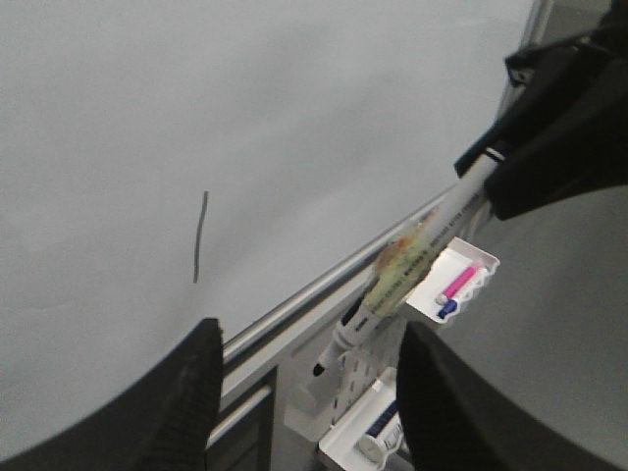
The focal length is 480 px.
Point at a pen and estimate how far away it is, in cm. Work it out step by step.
Location: (408, 265)
Opposite edges: (317, 375), (500, 154)
Apparent size = sqrt((500 - 317)^2 + (375 - 154)^2) = 287 px
True size: about 12.8 cm
Depth = focal length * true size / apparent size = 480 * 12.8 / 287 = 21.4 cm
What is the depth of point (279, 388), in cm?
48.3
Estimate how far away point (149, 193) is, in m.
0.26
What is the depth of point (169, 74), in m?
0.24
